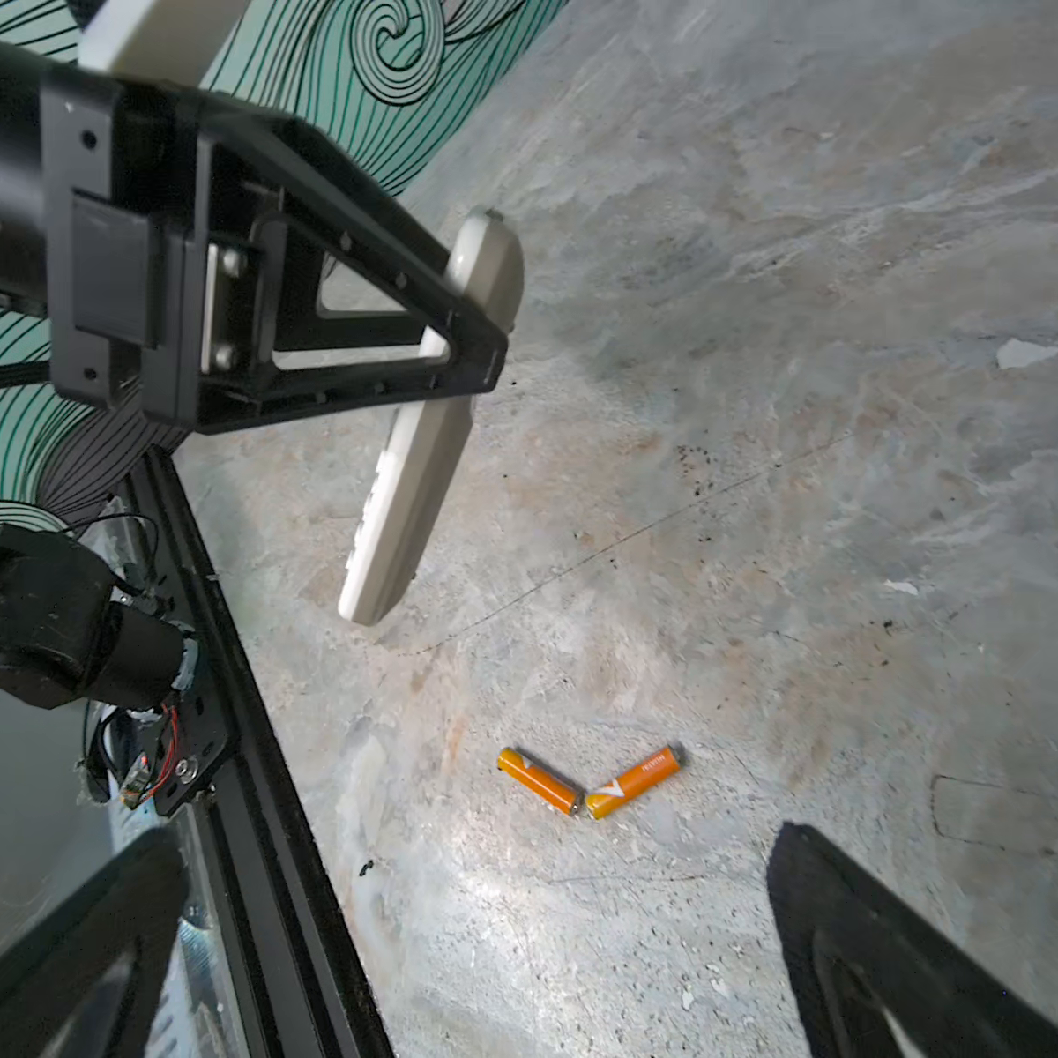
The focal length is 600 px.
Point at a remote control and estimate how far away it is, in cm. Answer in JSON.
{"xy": [407, 495], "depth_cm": 18.1}
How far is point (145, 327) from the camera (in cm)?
13.0
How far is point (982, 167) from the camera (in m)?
0.303
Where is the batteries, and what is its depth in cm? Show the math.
Pixel: (538, 781)
Edge pixels: (501, 753), (579, 805)
Size in pixels = √((579 − 501)² + (805 − 753)²) = 94 px
Actual size ≈ 4.2 cm
Depth = focal length × actual size ÷ size in pixels = 600 × 4.2 ÷ 94 = 26.8 cm
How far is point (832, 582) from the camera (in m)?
0.254
